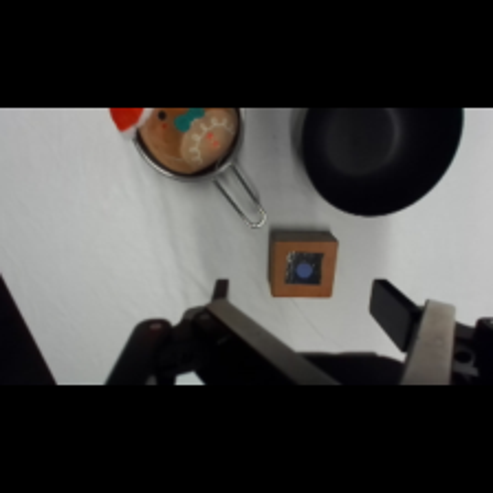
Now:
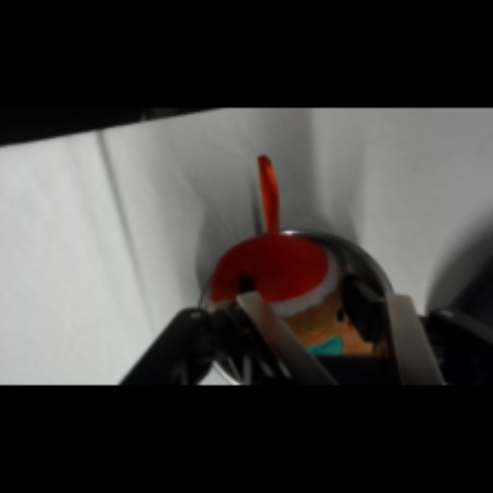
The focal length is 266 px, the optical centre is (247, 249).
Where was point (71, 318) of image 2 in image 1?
[58, 145]
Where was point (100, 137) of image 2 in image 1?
out of view
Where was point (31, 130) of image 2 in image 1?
out of view
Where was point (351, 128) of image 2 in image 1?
out of view
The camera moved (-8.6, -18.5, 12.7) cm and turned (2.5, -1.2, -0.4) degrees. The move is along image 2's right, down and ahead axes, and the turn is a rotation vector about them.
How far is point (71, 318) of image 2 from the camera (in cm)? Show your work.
Match in image 1: (58, 145)
Lens distortion: small
With the camera's turn undone = (58, 145) rotated by (-2.5, 1.2, 0.4) degrees = (70, 158)
Parallax in y = 158 - 318 = -160 px
Pixels from centre = 158 - 249 = -91 px
Depth = (focal length * move down - pixels from centre * move ahead) / parallax = (266 * (-18.5) - (-91) * 12.7) / (-160) = (-4921 - (-1155.7)) / (-160) = -3765.3 / (-160) = 23.5 cm
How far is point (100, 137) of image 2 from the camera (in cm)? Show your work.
Match in image 1: out of view, so can't triangulate
Estimated depth ≈ 19.0 cm
